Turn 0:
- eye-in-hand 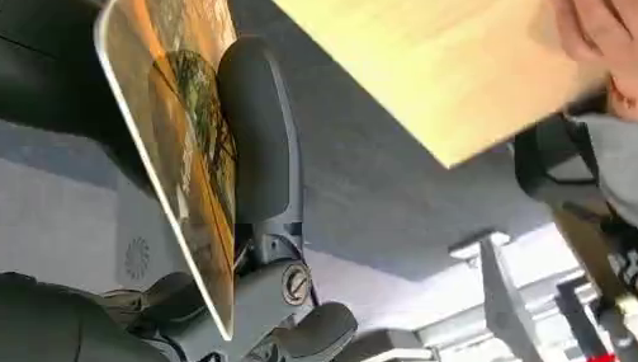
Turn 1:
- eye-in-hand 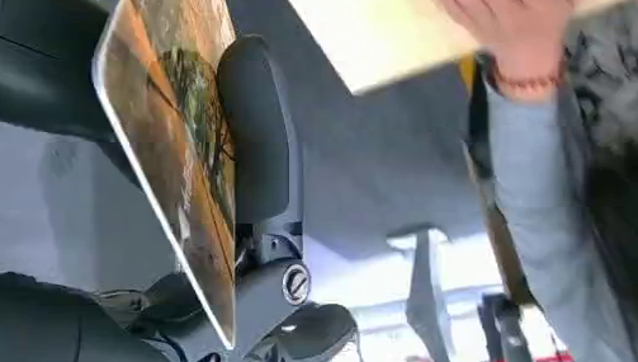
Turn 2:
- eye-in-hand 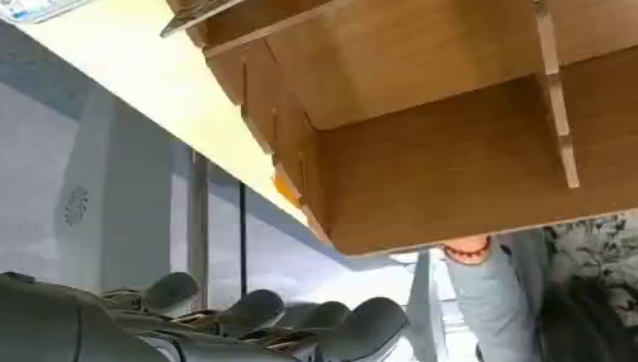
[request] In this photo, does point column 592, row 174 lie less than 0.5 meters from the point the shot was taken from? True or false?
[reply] true
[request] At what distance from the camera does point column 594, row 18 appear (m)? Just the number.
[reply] 0.22
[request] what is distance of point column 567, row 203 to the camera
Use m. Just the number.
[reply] 0.21
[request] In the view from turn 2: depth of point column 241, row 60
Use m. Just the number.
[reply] 0.20
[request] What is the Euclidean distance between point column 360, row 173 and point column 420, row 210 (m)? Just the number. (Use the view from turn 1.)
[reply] 0.69
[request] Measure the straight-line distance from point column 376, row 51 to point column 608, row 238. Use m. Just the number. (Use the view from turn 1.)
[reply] 0.35
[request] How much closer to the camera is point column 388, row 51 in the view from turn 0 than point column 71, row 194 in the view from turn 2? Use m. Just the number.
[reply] 0.79
